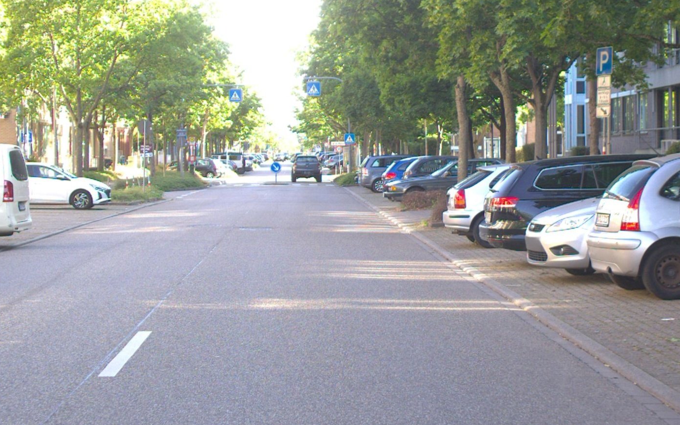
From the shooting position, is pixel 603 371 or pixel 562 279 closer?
pixel 603 371

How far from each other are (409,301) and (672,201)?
290 centimetres

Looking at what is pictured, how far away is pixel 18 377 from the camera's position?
1169 cm

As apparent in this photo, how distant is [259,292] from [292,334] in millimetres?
4457

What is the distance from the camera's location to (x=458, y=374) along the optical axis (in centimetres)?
1180

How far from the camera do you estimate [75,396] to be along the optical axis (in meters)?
10.6

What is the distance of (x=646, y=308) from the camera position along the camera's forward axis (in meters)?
16.4

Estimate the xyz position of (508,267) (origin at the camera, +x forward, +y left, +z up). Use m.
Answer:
(22.40, -2.26, -0.74)

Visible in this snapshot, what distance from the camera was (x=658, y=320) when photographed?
50.2 ft

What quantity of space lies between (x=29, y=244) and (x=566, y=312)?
15.2m

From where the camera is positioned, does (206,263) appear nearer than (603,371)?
No

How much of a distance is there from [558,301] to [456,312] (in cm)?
147

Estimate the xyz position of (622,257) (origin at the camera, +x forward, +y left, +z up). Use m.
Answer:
(17.42, -2.94, -0.47)

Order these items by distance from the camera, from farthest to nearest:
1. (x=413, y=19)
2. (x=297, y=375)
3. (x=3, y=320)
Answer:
1. (x=413, y=19)
2. (x=3, y=320)
3. (x=297, y=375)

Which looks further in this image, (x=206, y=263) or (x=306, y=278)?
(x=206, y=263)

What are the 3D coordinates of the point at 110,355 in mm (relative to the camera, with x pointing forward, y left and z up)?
(12880, 1769, -1091)

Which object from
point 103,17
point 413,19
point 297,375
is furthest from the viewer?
point 103,17

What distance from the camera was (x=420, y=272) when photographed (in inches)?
864

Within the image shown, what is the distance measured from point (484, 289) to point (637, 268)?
7.63ft

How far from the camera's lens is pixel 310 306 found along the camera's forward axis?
55.3ft

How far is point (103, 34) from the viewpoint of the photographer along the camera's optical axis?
56.0 m

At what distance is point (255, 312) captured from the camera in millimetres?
16305

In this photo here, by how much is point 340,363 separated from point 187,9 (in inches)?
1787
